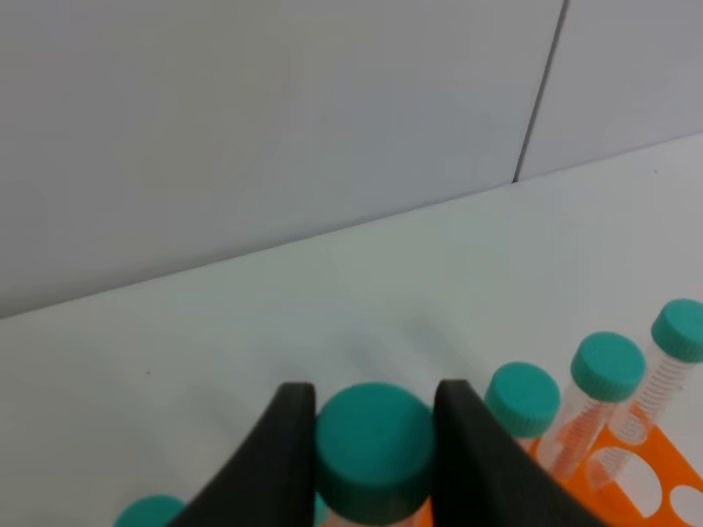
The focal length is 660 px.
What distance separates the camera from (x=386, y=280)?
0.403 m

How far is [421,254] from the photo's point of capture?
0.424m

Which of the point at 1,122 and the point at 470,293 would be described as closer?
the point at 1,122

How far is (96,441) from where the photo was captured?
0.309 m

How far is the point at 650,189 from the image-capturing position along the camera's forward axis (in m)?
0.500

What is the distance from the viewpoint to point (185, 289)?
0.383 metres

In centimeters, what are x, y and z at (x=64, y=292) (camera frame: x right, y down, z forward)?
(-16.2, 1.4, 37.2)

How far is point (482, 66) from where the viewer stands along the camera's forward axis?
39.7 centimetres

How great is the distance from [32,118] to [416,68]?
199 mm

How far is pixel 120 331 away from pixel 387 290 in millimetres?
151

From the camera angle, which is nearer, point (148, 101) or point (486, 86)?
point (148, 101)

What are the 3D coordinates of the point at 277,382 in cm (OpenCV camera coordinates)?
(-4.1, 5.9, 34.1)

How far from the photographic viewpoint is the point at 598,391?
0.212m

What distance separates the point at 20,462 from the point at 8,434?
18 mm

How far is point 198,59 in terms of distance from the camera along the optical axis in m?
0.312

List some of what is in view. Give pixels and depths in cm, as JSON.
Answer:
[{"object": "test tube", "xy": [375, 452], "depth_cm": 10.2}]

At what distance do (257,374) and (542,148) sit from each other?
0.878 ft

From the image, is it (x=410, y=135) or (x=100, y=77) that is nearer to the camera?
(x=100, y=77)
